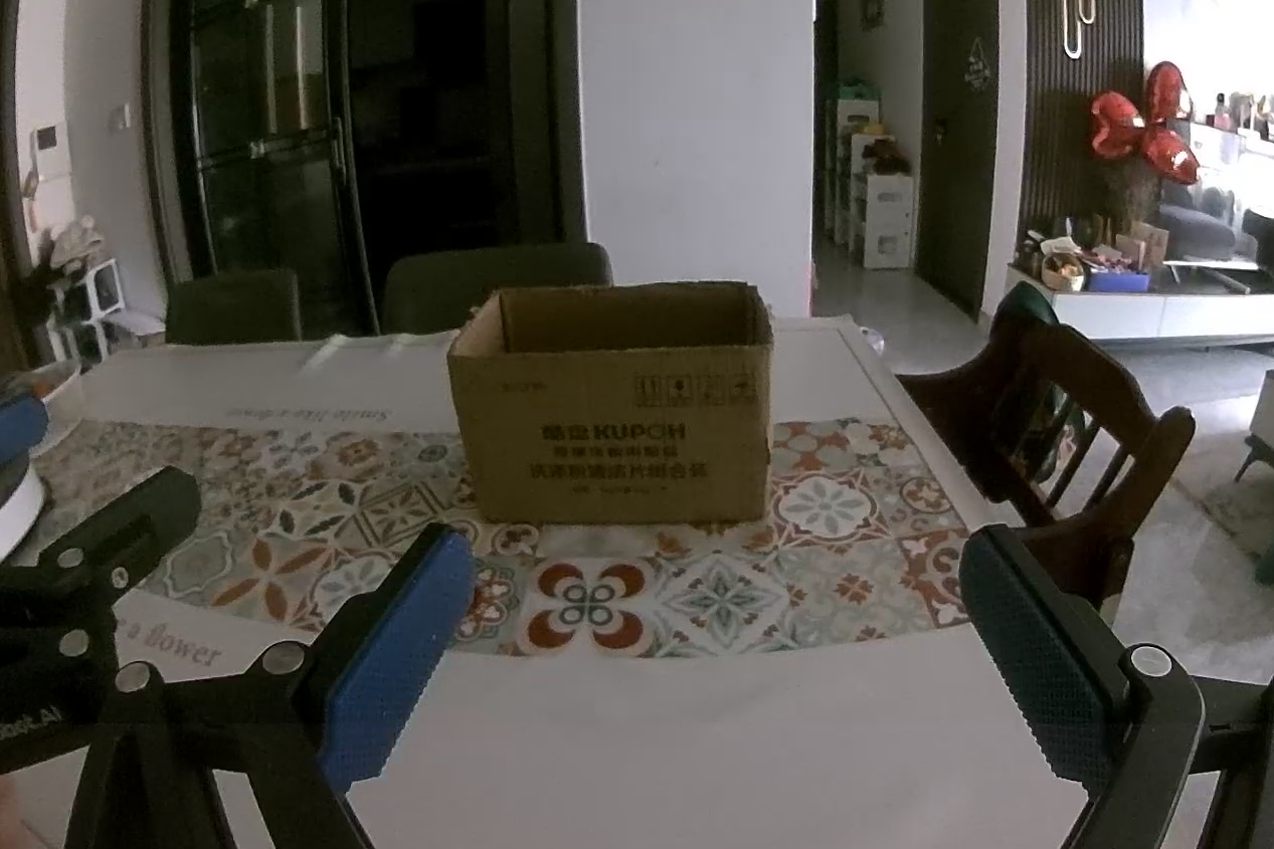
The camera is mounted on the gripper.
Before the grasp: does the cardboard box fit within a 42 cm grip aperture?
yes
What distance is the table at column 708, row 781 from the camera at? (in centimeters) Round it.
27
